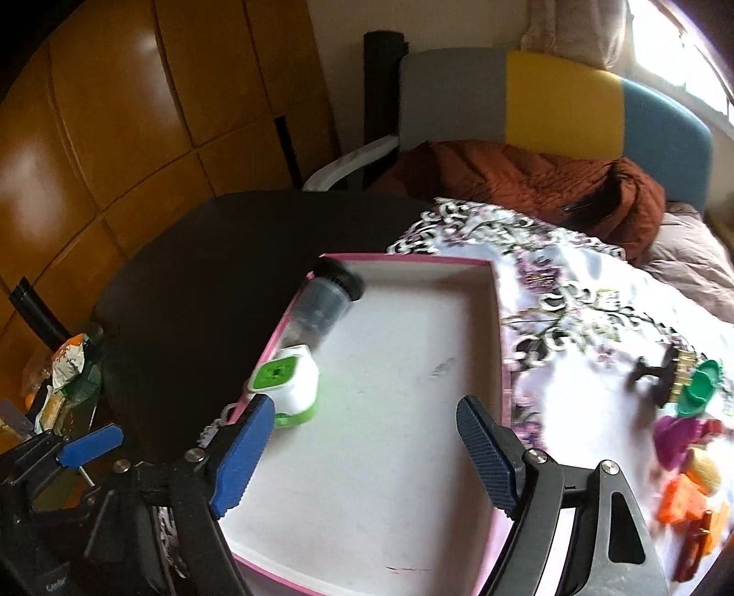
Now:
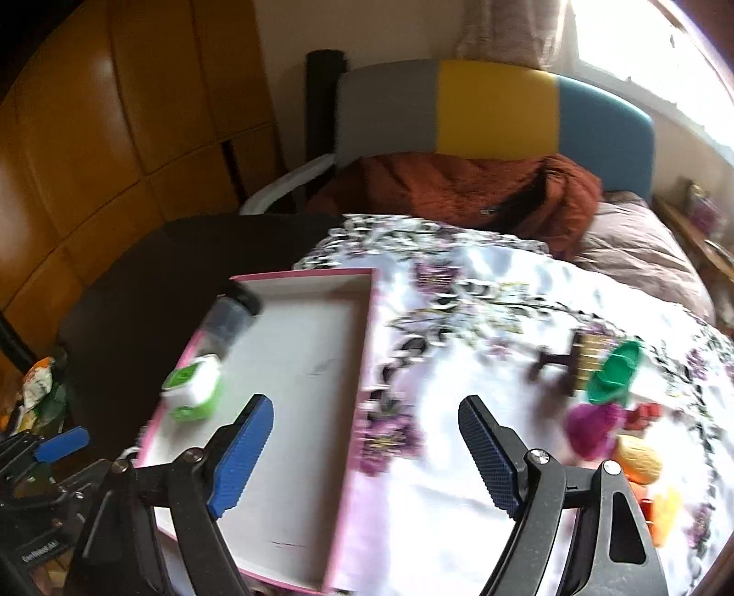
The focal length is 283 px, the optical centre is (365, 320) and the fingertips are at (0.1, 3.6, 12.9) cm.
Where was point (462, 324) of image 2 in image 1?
[573, 328]
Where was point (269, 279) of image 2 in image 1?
[371, 261]
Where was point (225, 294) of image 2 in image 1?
[315, 274]
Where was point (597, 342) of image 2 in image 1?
[689, 359]
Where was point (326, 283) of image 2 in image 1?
[437, 271]
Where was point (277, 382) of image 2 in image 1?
[389, 382]
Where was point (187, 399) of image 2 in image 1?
[287, 404]
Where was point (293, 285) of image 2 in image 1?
[398, 270]
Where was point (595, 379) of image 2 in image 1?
[684, 394]
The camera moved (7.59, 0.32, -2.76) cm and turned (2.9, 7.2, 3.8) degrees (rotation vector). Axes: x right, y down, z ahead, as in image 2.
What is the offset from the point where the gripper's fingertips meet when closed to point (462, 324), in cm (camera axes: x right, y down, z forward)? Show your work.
In image 1: (573, 328)
Lens distortion: too large to triangulate
Depth ≈ 27.3 cm
Right of the camera ≈ 9.8 cm
Down from the camera ≈ 0.4 cm
From the fingertips = (right, down, depth) − fingertips = (9.8, 0.4, 27.3) − (0.1, 3.6, 12.9) = (9.7, -3.2, 14.4) cm
Would closing now pinch that exact spot? no
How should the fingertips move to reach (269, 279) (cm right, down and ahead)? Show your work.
In image 1: (371, 261)
Lens distortion: too large to triangulate
Depth ≈ 32.4 cm
Right of the camera ≈ -11.5 cm
Down from the camera ≈ -4.9 cm
From the fingertips = (right, down, depth) − fingertips = (-11.5, -4.9, 32.4) − (0.1, 3.6, 12.9) = (-11.6, -8.5, 19.5) cm
Would closing now pinch that exact spot? no
